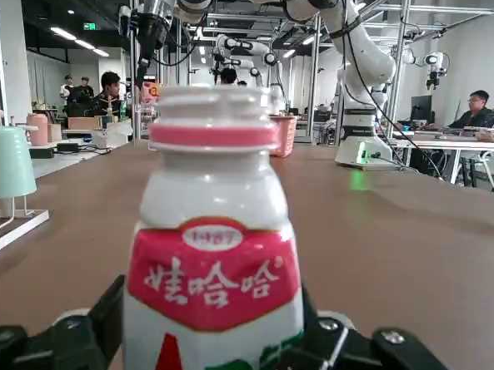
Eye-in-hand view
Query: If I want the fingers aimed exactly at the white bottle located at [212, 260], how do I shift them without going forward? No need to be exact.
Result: Move 1 centimeter to the right and 4 centimeters up.
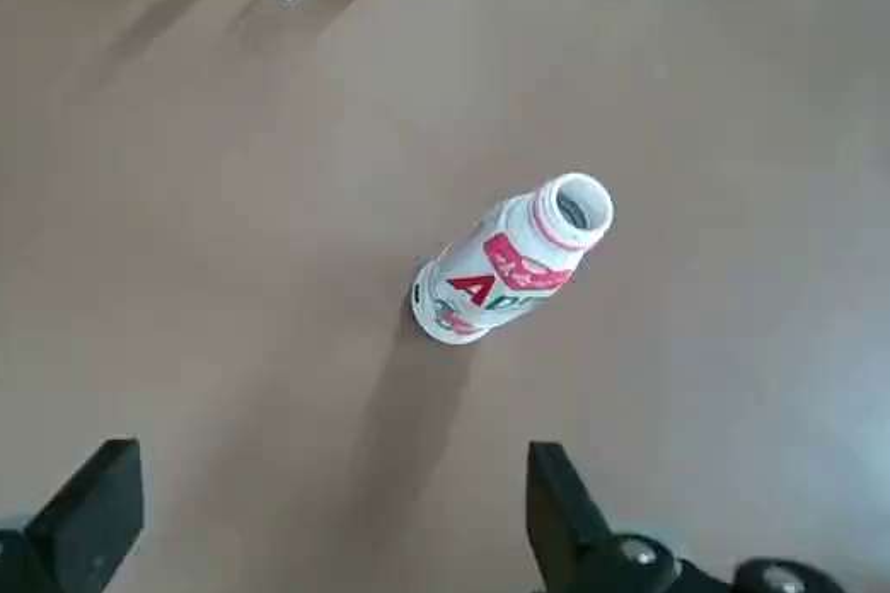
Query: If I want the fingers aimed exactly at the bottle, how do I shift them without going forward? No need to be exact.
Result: Move 8 centimeters to the right and 1 centimeter up.
